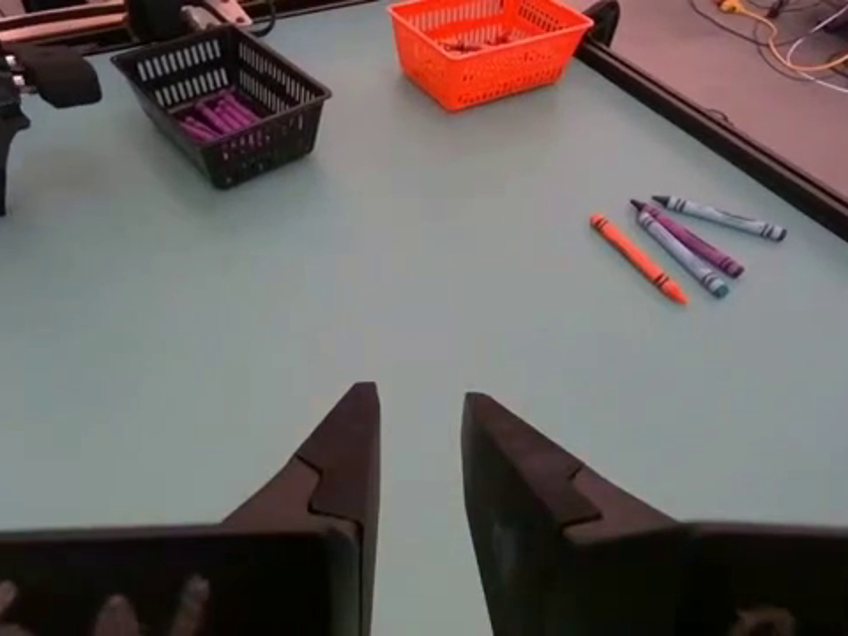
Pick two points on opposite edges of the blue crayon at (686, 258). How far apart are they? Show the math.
Real size ≈ 8.3 cm
Endpoints: (640, 213), (725, 295)
Apparent size = sqrt((725 - 640)^2 + (295 - 213)^2) = 118 px
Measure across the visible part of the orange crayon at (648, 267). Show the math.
Real size ≈ 8.8 cm
Endpoints: (592, 216), (685, 302)
Apparent size = sqrt((685 - 592)^2 + (302 - 216)^2) = 127 px
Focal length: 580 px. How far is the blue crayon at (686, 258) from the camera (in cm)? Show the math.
Distance = focal length * real size / apparent size = 580 * 8.3 / 118 = 40.8 cm
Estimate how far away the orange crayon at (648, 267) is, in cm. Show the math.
Distance = focal length * real size / apparent size = 580 * 8.8 / 127 = 40.2 cm
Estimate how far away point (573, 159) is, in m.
0.47
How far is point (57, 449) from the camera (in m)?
0.29
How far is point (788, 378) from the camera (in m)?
0.32
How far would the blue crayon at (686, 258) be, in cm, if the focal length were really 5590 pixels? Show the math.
Distance = focal length * real size / apparent size = 5590 * 8.3 / 118 = 393.2 cm
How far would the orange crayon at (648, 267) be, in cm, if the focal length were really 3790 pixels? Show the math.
Distance = focal length * real size / apparent size = 3790 * 8.8 / 127 = 262.6 cm
